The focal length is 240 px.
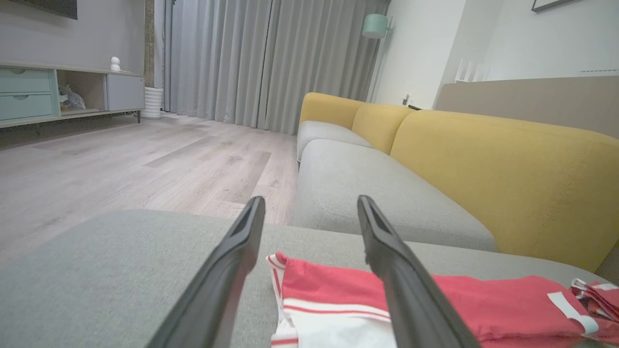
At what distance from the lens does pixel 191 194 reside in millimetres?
1250

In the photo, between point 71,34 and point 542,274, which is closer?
point 542,274

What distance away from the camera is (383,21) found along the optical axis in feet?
8.98

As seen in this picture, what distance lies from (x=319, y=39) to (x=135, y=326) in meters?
3.71

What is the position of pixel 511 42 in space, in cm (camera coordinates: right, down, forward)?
(128.9, -90.2, 143.2)

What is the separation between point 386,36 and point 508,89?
2416 millimetres

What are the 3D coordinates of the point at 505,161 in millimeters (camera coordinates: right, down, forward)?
(638, -73, 747)

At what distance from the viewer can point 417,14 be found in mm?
2246

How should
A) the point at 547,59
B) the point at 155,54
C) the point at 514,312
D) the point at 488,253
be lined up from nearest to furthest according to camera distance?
the point at 514,312
the point at 488,253
the point at 547,59
the point at 155,54

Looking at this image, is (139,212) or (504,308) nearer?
(504,308)

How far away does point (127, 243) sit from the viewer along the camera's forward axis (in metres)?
0.31

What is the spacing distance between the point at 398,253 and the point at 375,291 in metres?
0.21

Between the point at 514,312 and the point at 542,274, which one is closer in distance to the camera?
the point at 514,312

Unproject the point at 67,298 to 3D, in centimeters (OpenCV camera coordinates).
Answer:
(-23.8, 11.4, 21.9)

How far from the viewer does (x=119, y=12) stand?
90.08 inches

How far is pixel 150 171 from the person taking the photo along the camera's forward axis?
140.5 cm

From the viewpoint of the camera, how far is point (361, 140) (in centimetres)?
192.6

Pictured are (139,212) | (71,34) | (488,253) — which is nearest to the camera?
(139,212)

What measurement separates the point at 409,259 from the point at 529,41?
197.0 centimetres

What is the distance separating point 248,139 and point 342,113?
1122mm

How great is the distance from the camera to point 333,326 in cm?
21.9

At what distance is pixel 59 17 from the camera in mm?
1689

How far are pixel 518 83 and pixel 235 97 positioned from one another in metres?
3.23
